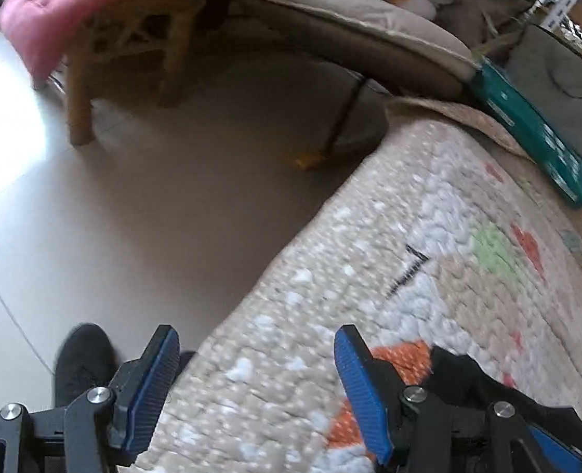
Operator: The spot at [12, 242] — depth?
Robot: 404 millimeters
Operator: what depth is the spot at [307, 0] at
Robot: 418 millimeters
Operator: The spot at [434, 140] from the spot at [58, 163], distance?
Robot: 683 millimeters
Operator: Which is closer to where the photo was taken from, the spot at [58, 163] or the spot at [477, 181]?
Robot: The spot at [477, 181]
